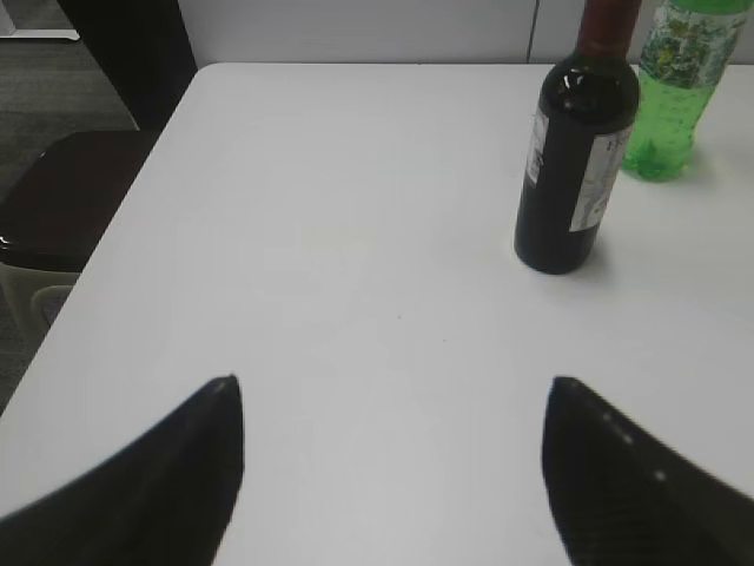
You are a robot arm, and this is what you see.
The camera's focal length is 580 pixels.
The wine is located 27.8 cm from the end effector's fingertips.
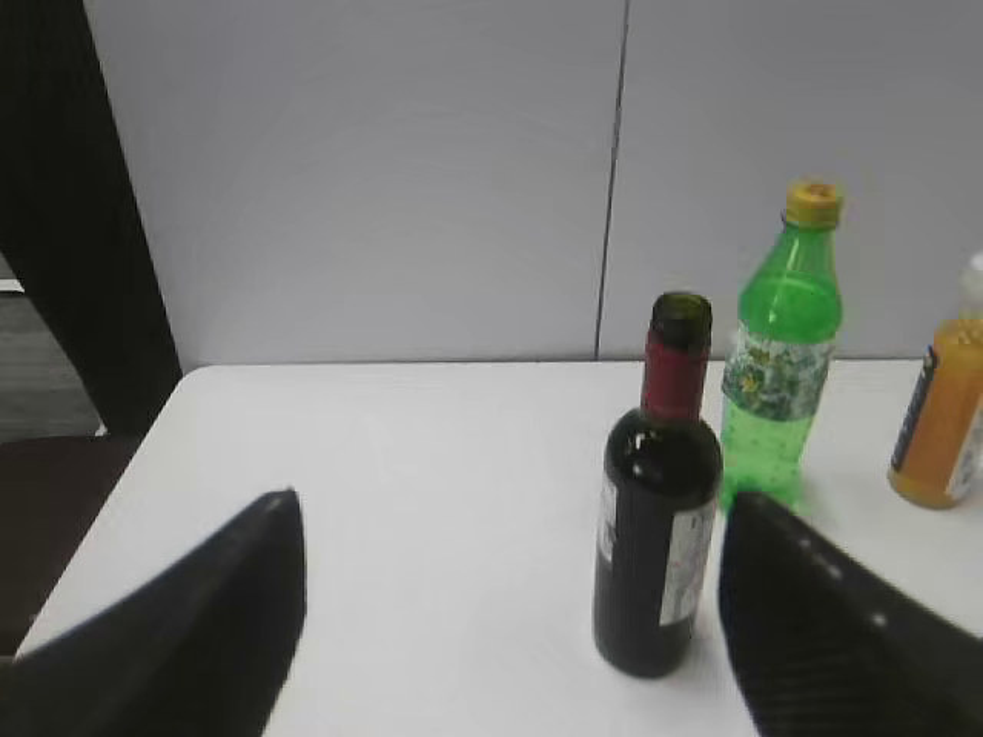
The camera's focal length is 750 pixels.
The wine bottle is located 26.2 cm from the end effector's fingertips.
